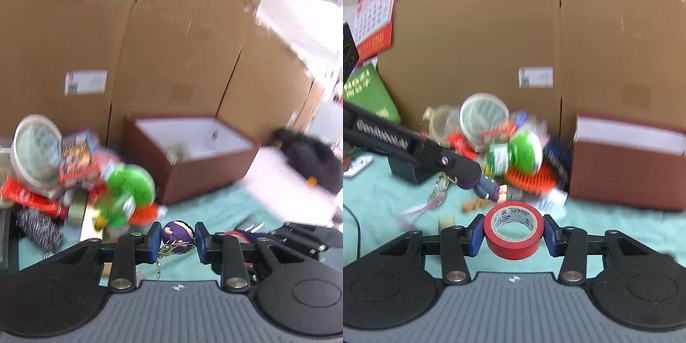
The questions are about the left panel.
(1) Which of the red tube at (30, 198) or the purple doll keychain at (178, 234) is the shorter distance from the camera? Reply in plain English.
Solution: Looks like the purple doll keychain.
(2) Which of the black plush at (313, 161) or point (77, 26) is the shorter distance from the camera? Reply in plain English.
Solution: Looks like point (77, 26).
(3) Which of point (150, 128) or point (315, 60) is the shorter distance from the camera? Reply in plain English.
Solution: Looks like point (150, 128).
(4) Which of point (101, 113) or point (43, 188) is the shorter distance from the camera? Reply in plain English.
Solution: Looks like point (43, 188).
